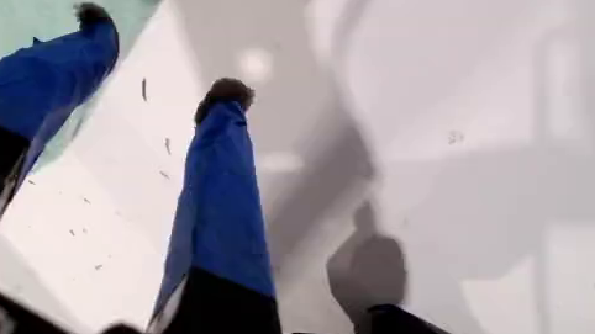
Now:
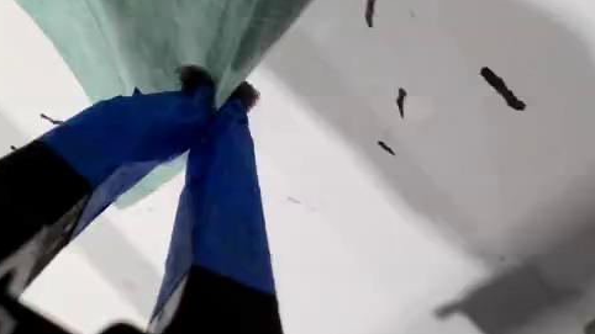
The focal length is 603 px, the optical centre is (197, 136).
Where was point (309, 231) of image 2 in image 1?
[120, 220]
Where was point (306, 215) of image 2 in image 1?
[117, 208]
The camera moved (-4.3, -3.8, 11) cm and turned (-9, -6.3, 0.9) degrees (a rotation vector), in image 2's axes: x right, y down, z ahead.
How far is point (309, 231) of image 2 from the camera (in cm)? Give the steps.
Same point in image 1: (120, 220)
Lens distortion: small
Corrected for the turn = (120, 220) rotated by (9, 6.3, -0.9) degrees = (188, 125)
Parallax in x = 188 - 309 = -121 px
Pixels from centre = 188 - 197 = -9 px
Depth = (focal length * move right - pixels from centre * move ahead) / parallax = (603 * (-4.3) - (-9) * 11) / (-121) = (-2592.9 - (-99)) / (-121) = -2493.9 / (-121) = 20.6 cm
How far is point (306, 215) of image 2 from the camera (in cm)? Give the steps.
Same point in image 1: (117, 208)
Lens distortion: small
Corrected for the turn = (117, 208) rotated by (9, 6.3, -0.9) degrees = (185, 113)
Parallax in x = 185 - 306 = -121 px
Pixels from centre = 185 - 197 = -12 px
Depth = (focal length * move right - pixels from centre * move ahead) / parallax = (603 * (-4.3) - (-12) * 11) / (-121) = (-2592.9 - (-132)) / (-121) = -2460.9 / (-121) = 20.3 cm
